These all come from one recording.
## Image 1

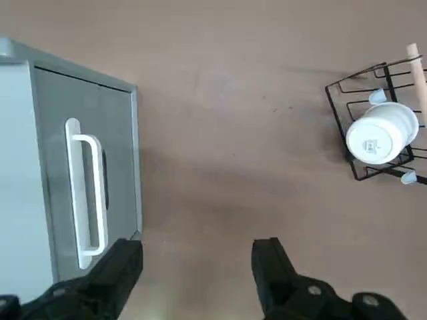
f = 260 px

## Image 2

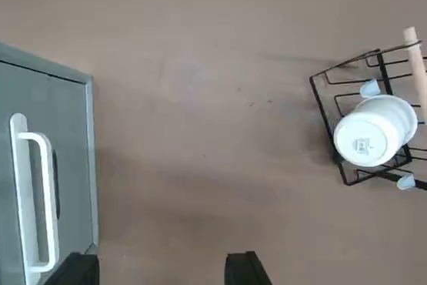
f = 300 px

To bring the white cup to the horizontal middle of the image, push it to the left.
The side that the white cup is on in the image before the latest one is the right.
